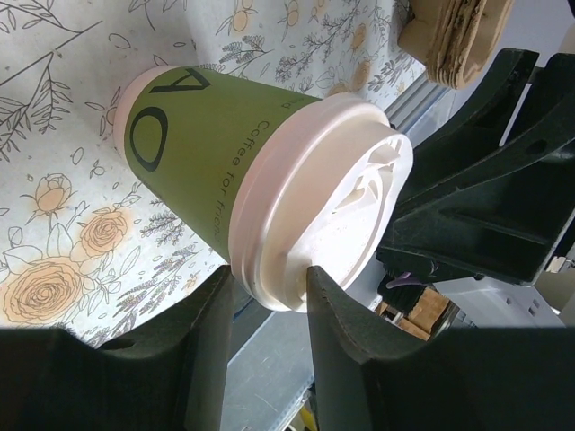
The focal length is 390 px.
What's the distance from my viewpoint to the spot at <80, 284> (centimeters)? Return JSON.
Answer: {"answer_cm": 21.1}
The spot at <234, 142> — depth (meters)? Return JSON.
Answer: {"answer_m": 0.133}
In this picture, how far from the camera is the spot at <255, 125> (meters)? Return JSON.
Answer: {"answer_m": 0.132}
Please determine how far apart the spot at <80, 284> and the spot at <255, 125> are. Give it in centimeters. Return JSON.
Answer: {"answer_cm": 14.8}
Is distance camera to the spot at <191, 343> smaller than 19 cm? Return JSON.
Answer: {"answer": true}
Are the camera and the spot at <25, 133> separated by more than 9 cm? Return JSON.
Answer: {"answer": true}
